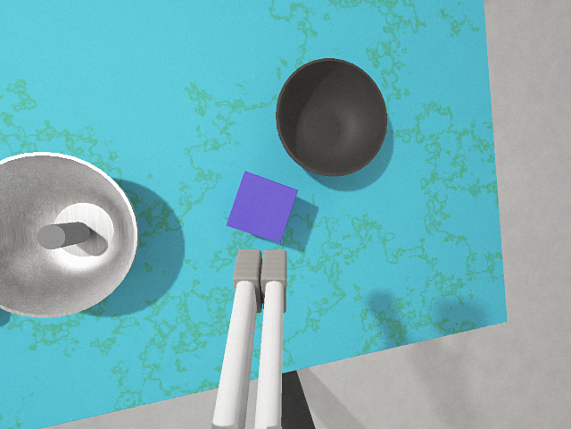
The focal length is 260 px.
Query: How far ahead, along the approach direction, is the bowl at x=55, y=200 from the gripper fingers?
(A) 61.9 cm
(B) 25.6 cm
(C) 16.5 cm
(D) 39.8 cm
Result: (C) 16.5 cm
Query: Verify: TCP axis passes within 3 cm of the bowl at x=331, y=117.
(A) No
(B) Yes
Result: (A) No
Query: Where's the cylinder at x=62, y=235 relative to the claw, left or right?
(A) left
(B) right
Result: (A) left
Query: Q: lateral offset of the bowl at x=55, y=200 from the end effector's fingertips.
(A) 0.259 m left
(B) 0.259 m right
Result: (A) 0.259 m left
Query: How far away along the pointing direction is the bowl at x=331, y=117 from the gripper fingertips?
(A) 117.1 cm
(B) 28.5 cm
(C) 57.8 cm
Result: (B) 28.5 cm
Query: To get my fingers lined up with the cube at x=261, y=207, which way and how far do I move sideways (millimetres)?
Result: 18 mm left
